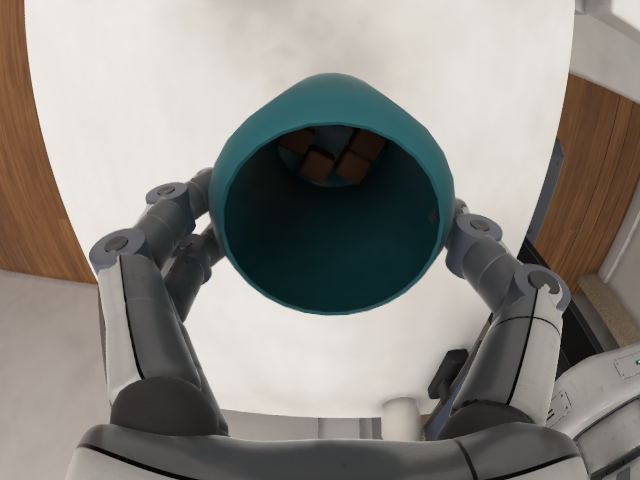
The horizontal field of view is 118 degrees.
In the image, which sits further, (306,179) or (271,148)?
(306,179)

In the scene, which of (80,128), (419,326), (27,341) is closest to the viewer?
(80,128)

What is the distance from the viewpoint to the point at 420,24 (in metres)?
0.275

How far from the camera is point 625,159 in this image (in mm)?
1038

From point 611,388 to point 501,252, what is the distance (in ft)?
1.432

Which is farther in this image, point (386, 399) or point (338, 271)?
point (386, 399)

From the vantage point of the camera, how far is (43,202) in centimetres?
131.5

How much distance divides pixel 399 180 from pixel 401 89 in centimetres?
20.6

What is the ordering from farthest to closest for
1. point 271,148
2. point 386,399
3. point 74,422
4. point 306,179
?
point 74,422 → point 386,399 → point 306,179 → point 271,148

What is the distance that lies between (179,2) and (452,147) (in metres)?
0.380

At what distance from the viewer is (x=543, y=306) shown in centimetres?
6.5

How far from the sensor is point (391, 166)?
199 mm

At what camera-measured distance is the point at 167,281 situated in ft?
0.309

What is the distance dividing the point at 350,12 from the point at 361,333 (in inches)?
20.13

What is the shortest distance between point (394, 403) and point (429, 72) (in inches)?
28.69

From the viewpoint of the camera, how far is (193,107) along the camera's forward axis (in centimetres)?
33.8

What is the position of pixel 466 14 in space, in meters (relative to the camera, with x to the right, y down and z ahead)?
(0.167, -0.257, 0.261)

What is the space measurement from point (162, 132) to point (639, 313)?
224.5 centimetres

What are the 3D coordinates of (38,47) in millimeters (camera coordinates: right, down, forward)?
(-425, -290, 263)

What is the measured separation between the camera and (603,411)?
0.844 feet

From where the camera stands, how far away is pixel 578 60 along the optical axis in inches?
27.65

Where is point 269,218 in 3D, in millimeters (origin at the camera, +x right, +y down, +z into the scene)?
(-27, -11, 164)

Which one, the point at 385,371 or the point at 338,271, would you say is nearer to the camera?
the point at 338,271
